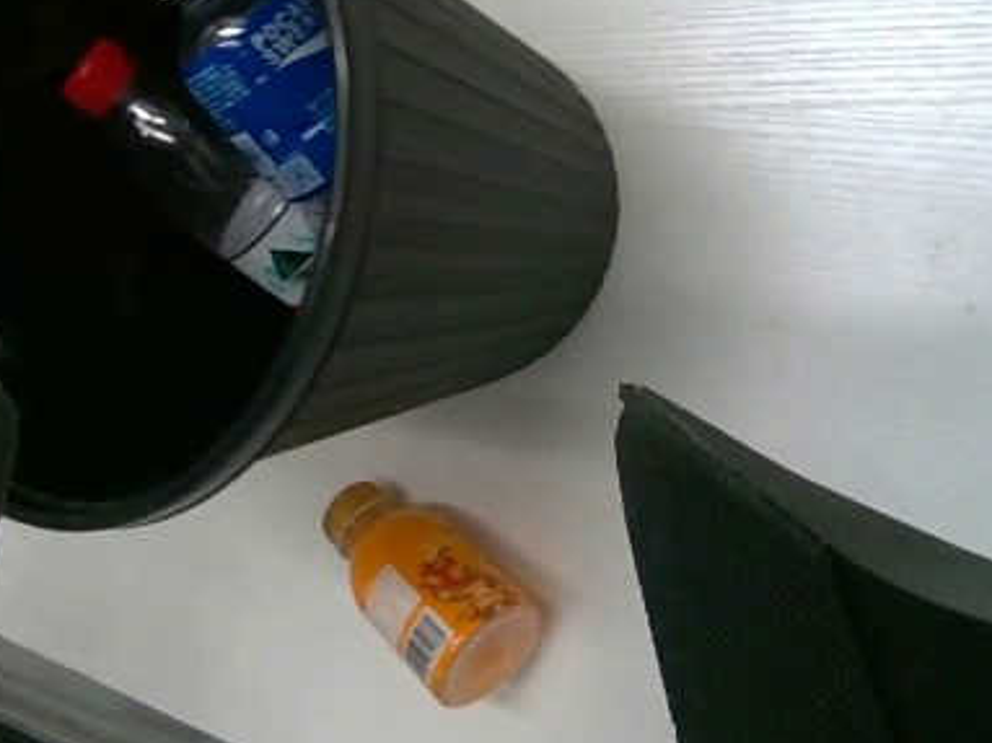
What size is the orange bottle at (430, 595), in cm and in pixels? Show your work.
Real size ≈ 12.6 cm
Edges: (334, 499), (510, 674)
Apparent size = √((510 − 334)² + (674 − 499)²) = 248 px
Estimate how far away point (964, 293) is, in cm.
40.8
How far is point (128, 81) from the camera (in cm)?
43.1
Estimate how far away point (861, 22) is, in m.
0.430
